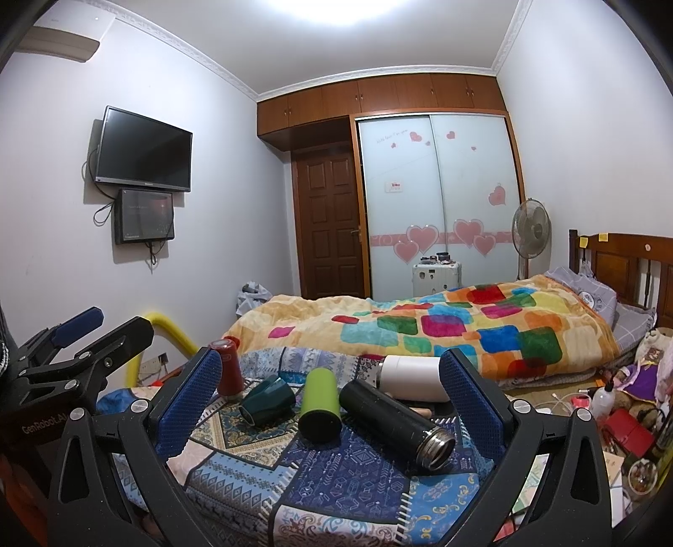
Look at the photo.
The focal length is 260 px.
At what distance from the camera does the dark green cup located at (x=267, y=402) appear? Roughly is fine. 0.4m
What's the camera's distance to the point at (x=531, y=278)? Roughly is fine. 1.1m
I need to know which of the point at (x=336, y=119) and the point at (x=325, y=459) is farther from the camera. the point at (x=336, y=119)
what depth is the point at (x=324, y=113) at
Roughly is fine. 2.2m
